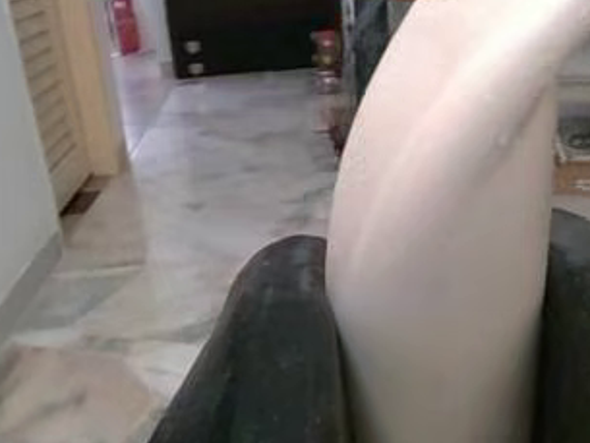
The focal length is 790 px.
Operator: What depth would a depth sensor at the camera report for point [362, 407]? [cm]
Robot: 7.5 cm
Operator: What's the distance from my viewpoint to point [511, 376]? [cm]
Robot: 7.2 cm
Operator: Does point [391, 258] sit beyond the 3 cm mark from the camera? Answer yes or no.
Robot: yes
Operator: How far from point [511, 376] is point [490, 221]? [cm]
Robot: 1.7 cm
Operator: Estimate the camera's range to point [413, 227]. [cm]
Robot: 6.4 cm
